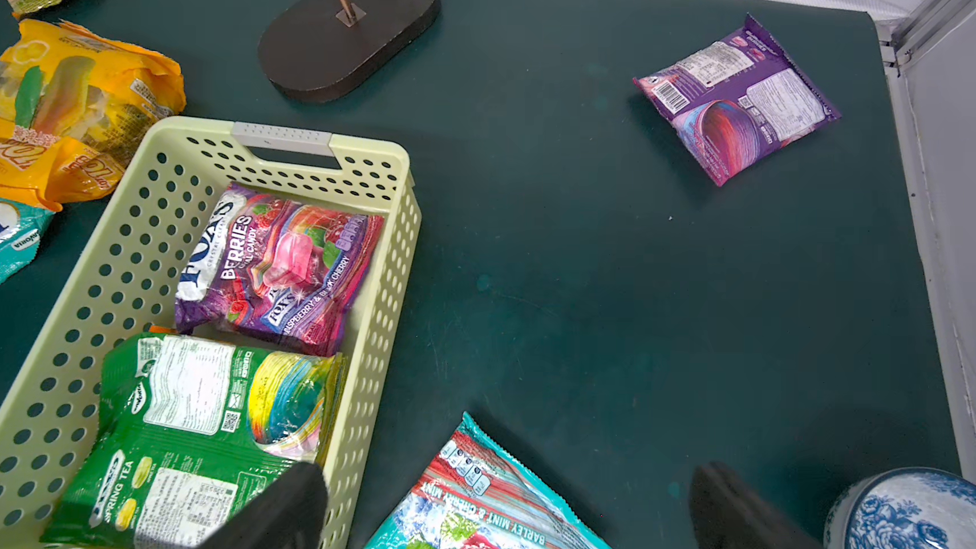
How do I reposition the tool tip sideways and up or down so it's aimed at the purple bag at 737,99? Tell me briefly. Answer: 233 mm to the right and 57 mm up, roughly.
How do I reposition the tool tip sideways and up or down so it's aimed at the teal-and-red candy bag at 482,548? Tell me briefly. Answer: 14 mm to the left and 188 mm down, roughly.
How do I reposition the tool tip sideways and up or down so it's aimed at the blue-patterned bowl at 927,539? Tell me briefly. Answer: 260 mm to the right and 156 mm down, roughly.
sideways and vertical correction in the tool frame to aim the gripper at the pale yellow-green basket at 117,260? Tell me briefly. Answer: You'd move 290 mm to the left and 36 mm down.
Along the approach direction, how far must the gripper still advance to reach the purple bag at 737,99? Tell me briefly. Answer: Approx. 354 mm.
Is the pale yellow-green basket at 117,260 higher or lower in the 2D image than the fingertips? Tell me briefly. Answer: In the 2D image, the pale yellow-green basket at 117,260 appears higher than the fingertips.
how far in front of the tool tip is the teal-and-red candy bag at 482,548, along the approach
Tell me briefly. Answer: It's 91 mm.
